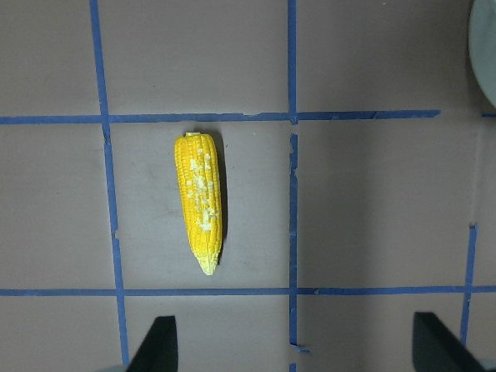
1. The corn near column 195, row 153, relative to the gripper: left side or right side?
left
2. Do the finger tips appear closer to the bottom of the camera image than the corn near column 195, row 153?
yes
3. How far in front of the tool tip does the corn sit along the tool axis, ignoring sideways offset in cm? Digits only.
29.9
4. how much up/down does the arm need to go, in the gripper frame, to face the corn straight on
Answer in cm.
up 6.0
